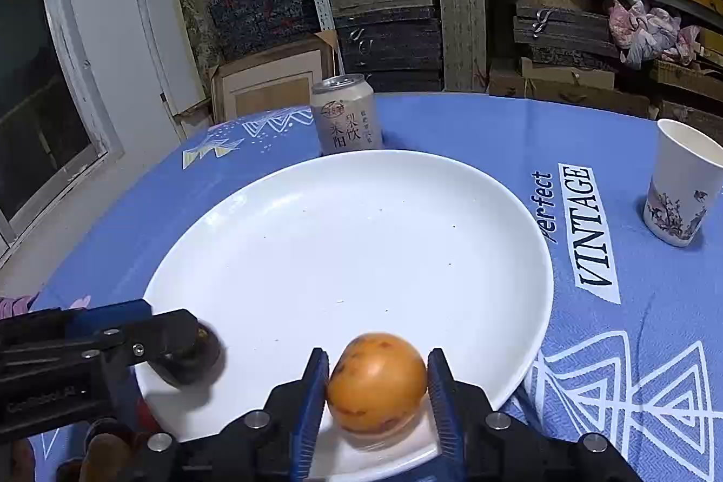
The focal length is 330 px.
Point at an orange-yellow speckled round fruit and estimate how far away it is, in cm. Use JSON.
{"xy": [377, 386], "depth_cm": 10.2}
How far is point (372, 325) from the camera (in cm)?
18.2
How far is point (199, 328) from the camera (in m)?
0.158
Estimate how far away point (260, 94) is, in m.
1.185
